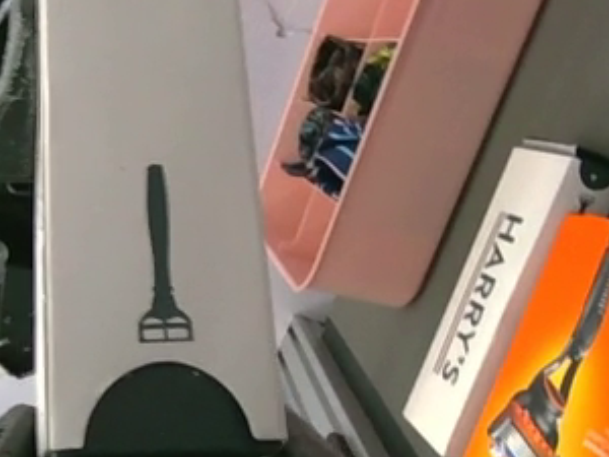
the spot at <362, 169> z-depth ... 53.4 cm.
camera-to-box at <141, 161> distance ... 11.9 cm.
distance from the box at <141, 161> to the spot at <530, 332> ... 32.6 cm.
range to the spot at <11, 393> ... 77.9 cm.
